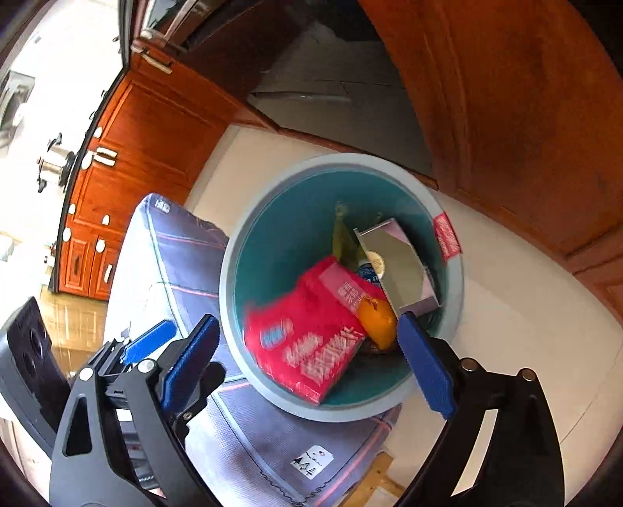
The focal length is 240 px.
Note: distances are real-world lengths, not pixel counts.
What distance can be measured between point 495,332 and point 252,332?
1.623ft

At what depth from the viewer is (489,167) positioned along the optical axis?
0.806ft

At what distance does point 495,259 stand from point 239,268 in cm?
50.7

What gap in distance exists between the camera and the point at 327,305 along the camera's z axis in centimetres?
27.4

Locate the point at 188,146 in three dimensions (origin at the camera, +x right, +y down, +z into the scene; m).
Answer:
(-0.591, -0.517, 0.996)

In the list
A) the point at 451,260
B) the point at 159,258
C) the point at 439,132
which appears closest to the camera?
the point at 451,260

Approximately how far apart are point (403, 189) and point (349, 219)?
0.105 meters

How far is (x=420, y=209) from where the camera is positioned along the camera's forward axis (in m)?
0.160

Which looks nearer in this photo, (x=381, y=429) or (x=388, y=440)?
(x=381, y=429)

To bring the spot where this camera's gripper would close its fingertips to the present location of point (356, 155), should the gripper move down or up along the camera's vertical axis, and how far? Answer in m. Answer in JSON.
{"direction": "up", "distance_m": 0.114}

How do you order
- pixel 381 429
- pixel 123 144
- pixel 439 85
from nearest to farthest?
pixel 439 85, pixel 381 429, pixel 123 144

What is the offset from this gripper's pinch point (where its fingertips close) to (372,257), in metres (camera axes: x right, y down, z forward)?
(0.056, -0.032, 0.083)

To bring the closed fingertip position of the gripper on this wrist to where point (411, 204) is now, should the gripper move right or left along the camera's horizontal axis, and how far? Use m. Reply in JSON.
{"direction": "right", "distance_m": 0.078}

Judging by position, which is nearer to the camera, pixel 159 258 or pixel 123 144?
pixel 159 258

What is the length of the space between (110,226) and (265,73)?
1.084 m

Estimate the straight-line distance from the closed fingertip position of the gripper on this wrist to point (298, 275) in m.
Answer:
0.196

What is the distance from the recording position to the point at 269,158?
0.896m

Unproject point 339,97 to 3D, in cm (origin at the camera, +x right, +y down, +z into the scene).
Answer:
(5.1, -25.3, 33.2)

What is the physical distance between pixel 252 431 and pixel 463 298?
20.8cm

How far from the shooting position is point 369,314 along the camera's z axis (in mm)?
239

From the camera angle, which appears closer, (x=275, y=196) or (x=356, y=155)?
(x=356, y=155)

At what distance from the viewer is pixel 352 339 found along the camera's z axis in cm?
23.7

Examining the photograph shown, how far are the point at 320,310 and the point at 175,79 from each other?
0.896 meters

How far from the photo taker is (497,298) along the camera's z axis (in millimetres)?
391

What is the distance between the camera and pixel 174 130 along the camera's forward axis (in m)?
0.901

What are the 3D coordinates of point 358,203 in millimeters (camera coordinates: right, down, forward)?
(51, -49, 237)

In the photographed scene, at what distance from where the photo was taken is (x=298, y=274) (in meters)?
0.324
